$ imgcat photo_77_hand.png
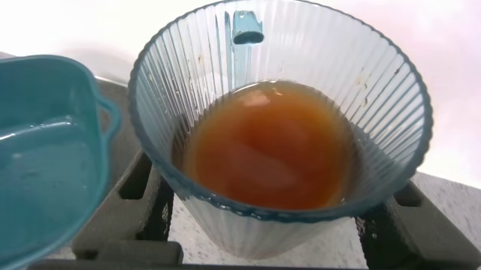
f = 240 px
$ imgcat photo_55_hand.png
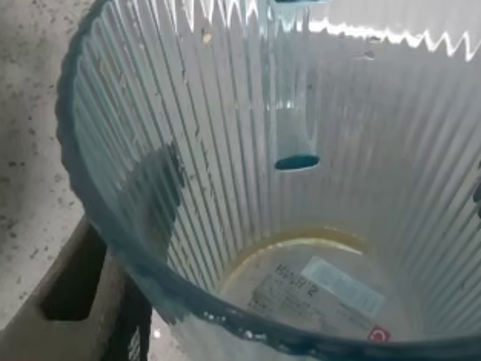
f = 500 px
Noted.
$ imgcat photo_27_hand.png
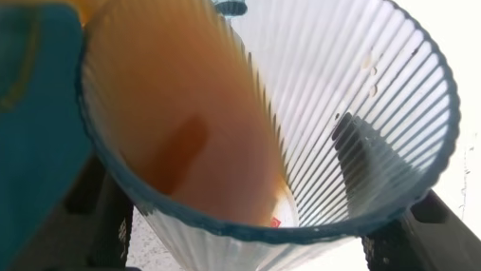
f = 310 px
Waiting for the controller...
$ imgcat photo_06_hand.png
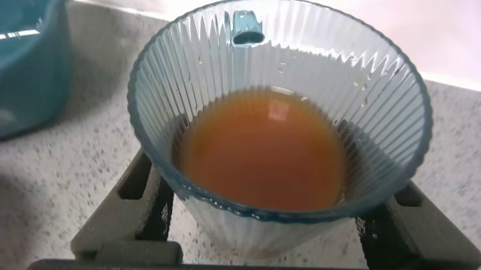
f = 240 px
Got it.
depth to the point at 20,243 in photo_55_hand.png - 21 cm
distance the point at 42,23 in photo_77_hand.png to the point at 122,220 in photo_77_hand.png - 35 cm
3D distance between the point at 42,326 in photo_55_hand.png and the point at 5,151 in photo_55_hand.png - 17 cm
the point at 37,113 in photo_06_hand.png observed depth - 20 cm
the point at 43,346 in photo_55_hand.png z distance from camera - 7 cm
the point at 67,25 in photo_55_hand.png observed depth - 27 cm
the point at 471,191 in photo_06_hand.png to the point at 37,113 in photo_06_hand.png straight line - 36 cm
